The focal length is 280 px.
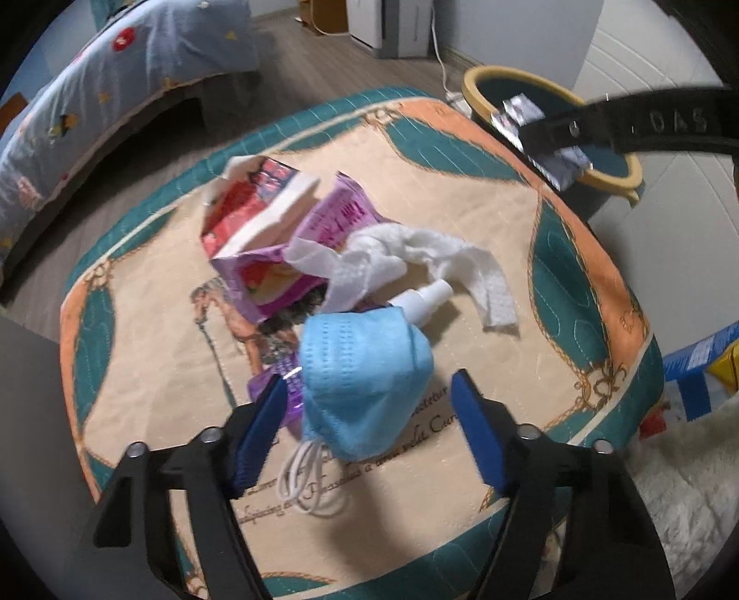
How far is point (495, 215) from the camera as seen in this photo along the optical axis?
19.6 cm

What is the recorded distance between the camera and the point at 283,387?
10.3cm

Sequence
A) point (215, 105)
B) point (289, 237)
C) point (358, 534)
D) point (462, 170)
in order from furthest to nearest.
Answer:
1. point (215, 105)
2. point (462, 170)
3. point (289, 237)
4. point (358, 534)

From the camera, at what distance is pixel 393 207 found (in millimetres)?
207

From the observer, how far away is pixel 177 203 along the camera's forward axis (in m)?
0.210

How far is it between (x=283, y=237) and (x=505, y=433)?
7.00 inches

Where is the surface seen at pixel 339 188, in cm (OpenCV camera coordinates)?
(-2.0, -7.6, 17.5)

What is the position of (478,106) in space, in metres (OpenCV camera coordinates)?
(0.113, -0.206, 0.228)

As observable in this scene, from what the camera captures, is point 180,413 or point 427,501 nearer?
point 427,501

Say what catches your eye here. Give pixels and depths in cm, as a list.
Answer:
- crumpled pale blue face mask [365, 383]: 10.9 cm
- torn purple wrapper [287, 277]: 16.7 cm
- twisted white tissue [416, 258]: 16.9 cm
- red-and-white paper packet [250, 207]: 19.1 cm

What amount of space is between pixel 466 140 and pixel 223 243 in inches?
9.16

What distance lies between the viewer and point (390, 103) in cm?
24.2

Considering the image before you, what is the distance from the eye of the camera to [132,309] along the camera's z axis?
18.1cm

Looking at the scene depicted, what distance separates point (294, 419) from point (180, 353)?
100 mm

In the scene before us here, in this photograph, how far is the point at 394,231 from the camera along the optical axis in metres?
0.166

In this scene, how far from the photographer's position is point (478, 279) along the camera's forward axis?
162mm

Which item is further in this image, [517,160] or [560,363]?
[517,160]

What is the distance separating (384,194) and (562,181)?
0.135 meters
